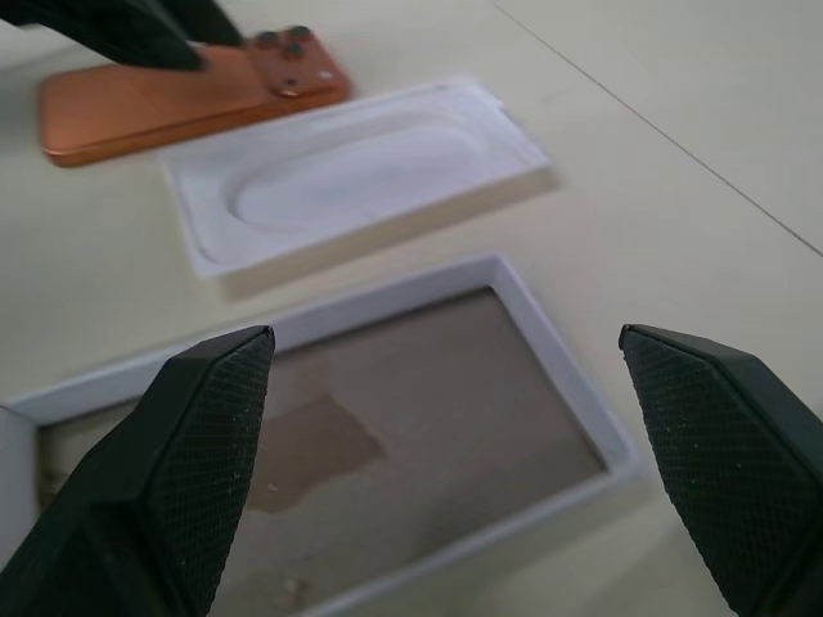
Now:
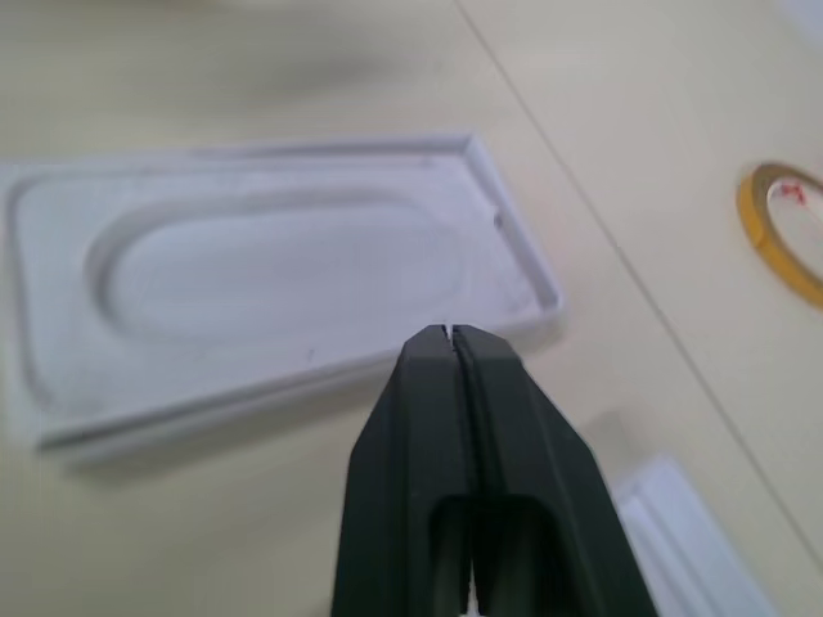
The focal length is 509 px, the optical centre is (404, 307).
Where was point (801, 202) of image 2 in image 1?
out of view
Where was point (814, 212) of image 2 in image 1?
out of view
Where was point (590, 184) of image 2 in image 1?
[726, 158]
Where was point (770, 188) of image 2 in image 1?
out of view
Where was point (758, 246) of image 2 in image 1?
out of view
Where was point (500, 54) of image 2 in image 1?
[594, 65]
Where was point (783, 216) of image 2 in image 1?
out of view
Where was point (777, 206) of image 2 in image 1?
out of view
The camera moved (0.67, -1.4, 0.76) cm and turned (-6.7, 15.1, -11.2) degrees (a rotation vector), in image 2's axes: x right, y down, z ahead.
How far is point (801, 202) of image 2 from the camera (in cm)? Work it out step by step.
Match in image 1: out of view, so can't triangulate
Estimated depth ≈ 34.6 cm
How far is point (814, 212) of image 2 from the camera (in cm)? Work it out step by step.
Match in image 1: out of view, so can't triangulate
Estimated depth ≈ 34.4 cm
